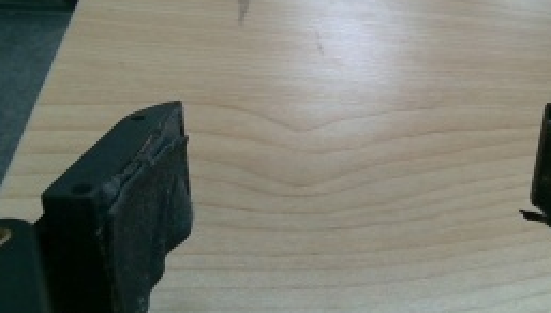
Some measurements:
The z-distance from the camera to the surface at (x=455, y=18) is 9 in.
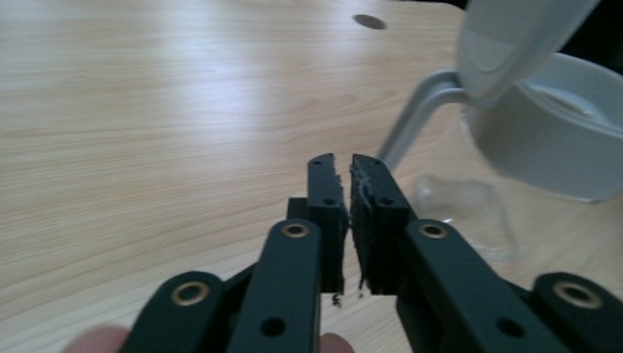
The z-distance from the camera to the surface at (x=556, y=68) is 7 in.
